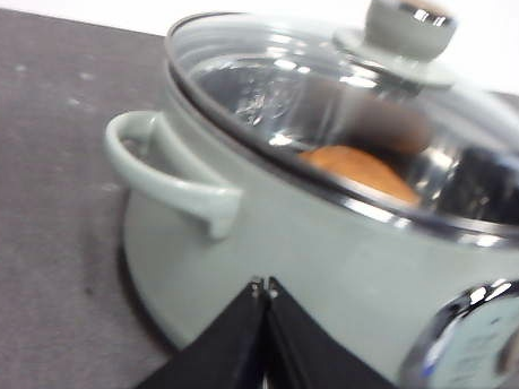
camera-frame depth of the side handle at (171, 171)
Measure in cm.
about 22.5 cm
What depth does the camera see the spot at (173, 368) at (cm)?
about 8.6 cm
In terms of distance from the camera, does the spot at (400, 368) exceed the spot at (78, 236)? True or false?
false
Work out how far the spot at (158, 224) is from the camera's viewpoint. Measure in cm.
about 25.5 cm
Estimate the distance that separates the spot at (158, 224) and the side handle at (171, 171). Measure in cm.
about 4.0 cm
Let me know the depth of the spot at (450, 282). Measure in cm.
about 20.8 cm
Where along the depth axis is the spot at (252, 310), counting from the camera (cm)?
about 10.9 cm
